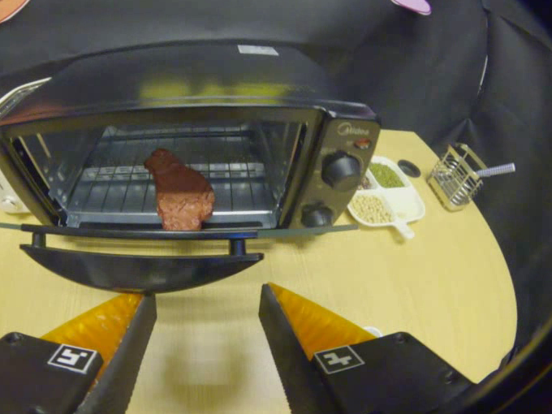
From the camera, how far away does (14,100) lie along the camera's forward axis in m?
0.203

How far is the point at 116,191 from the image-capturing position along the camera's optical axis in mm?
266

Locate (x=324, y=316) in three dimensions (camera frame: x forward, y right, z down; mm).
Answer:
(117, 27, 61)

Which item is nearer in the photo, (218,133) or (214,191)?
(214,191)

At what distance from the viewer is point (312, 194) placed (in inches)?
9.52

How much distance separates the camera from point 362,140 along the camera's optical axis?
194mm

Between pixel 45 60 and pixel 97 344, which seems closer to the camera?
pixel 97 344

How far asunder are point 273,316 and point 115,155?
317 mm

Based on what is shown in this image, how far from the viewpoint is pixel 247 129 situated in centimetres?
40.6

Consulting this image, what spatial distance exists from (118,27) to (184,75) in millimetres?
338

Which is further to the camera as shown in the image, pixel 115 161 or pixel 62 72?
pixel 115 161

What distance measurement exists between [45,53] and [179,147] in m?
0.385

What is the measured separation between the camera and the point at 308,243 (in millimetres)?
329

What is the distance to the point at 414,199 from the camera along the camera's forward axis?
1.288ft

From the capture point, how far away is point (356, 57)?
48.9 centimetres

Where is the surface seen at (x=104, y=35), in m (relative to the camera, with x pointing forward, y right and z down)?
(0.298, -0.293, -0.367)

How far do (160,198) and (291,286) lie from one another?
0.178 m

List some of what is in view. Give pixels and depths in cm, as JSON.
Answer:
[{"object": "black toaster oven", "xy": [188, 151], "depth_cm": 34.8}]
